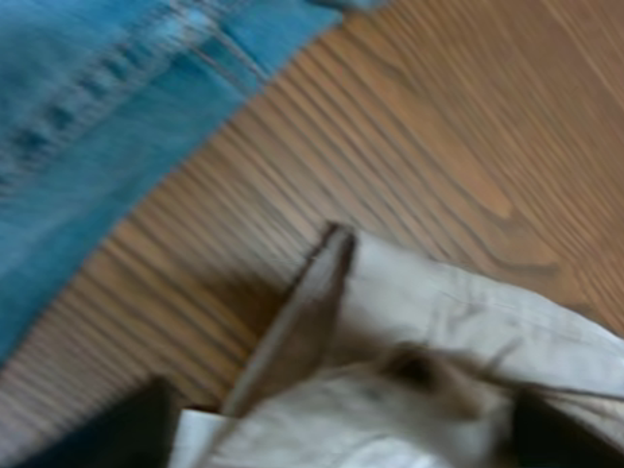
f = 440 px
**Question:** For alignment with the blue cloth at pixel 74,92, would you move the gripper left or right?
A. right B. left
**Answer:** B

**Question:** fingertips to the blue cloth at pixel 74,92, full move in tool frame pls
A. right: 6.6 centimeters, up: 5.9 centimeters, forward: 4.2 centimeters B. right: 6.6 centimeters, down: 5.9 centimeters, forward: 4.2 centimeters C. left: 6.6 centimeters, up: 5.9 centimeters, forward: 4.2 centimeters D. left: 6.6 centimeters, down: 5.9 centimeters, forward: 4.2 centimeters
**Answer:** C

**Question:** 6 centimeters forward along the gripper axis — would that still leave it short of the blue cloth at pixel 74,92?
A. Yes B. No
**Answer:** B

